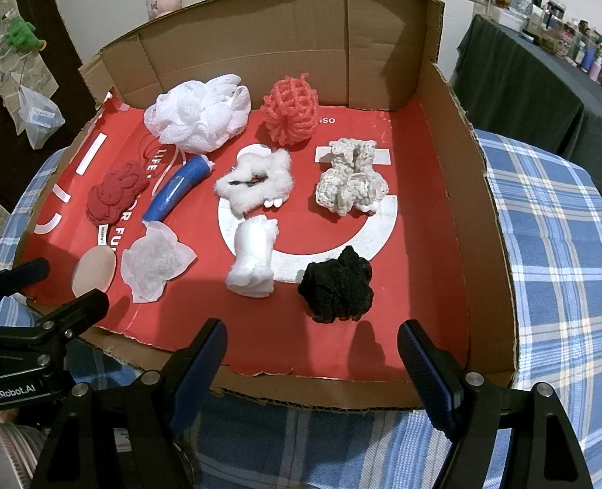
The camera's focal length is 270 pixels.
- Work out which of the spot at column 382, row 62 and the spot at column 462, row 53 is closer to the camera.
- the spot at column 382, row 62
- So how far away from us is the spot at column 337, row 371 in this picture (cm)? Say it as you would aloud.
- fourteen centimetres
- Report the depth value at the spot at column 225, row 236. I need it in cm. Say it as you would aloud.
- nineteen centimetres
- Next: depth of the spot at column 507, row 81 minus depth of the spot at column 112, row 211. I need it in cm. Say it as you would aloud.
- thirty centimetres
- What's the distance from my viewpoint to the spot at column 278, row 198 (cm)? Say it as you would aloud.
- nineteen centimetres
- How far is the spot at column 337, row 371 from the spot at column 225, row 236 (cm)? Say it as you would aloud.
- twelve centimetres
